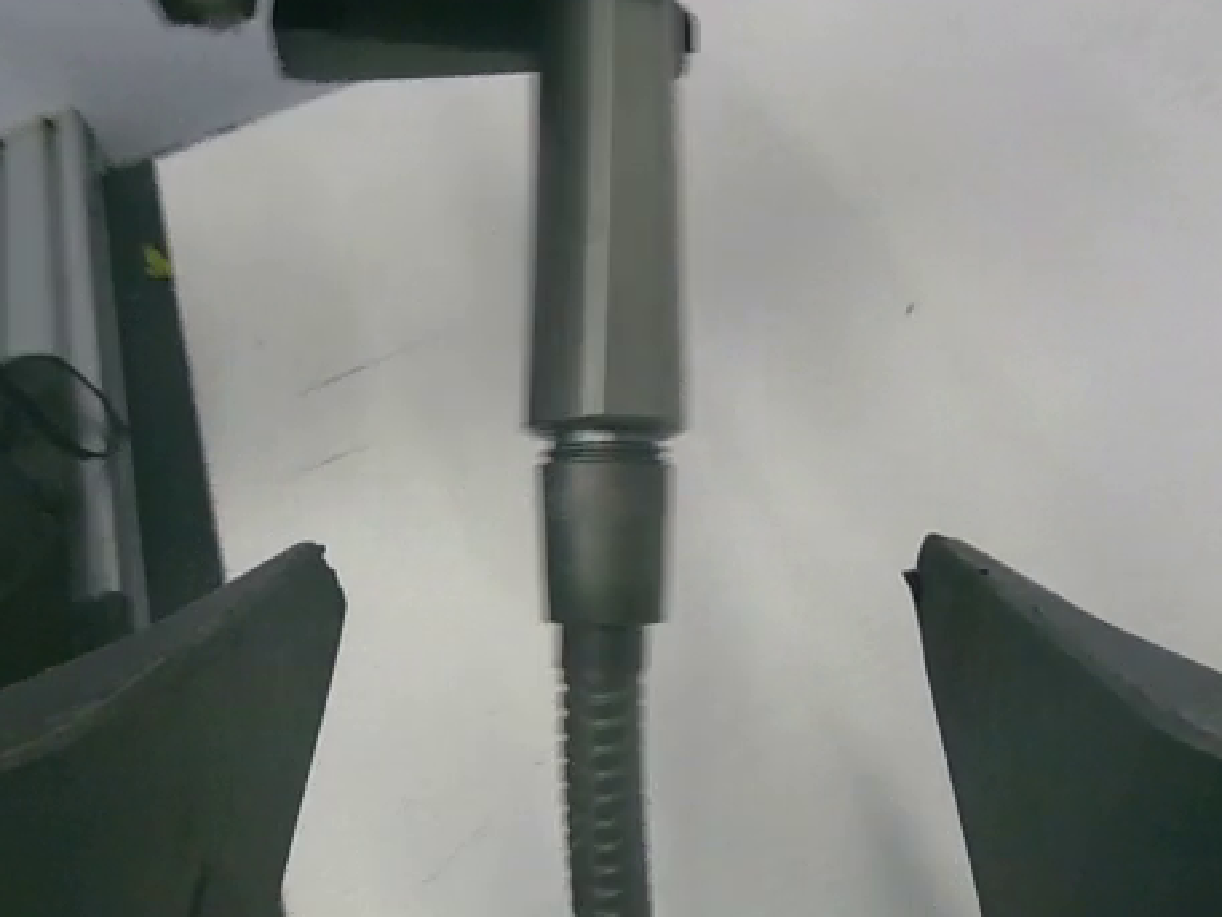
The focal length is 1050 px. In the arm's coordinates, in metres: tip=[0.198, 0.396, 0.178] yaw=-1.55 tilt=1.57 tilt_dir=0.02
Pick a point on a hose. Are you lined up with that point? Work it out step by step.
Hose: pixel (597, 656)
Going straight down, the gripper lands at: (652, 615)
Error right in the picture ≈ -0.010 m
Error up in the picture ≈ -0.005 m
Picture right, in the arm's axes = (cos(yaw), sin(yaw)) = (cos(-1.55), sin(-1.55)) = (0.021, -1.000)
Picture up, in the arm's axes = (-sin(yaw), cos(yaw)) = (1.000, 0.021)
Move = error right × picture right + error up × picture up = -0.010 × (0.021, -1.000) + (-0.005) × (1.000, 0.021) = (-0.005, 0.010) m
Target = tip + move = (0.198, 0.396) + (-0.005, 0.010) = (0.193, 0.406) m
Distance to move = √((-0.005)² + 0.010²) = 0.011 m
Lined up (within 0.02 m)? 0.011 < 0.02, so yes
